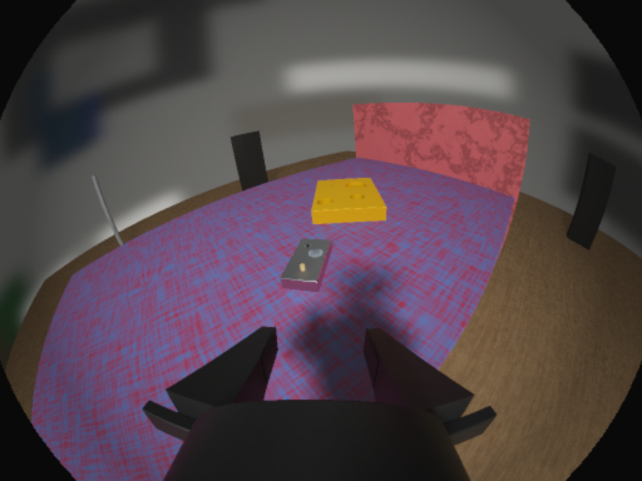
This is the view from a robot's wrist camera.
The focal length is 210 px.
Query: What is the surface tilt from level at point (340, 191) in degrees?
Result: 1 deg.
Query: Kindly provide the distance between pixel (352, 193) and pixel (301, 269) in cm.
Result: 23.6 centimetres.
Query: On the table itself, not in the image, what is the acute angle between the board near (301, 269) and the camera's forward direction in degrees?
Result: 17 deg.
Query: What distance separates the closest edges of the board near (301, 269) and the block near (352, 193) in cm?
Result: 7.4 centimetres.
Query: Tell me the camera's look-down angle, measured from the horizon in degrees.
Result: 33 deg.
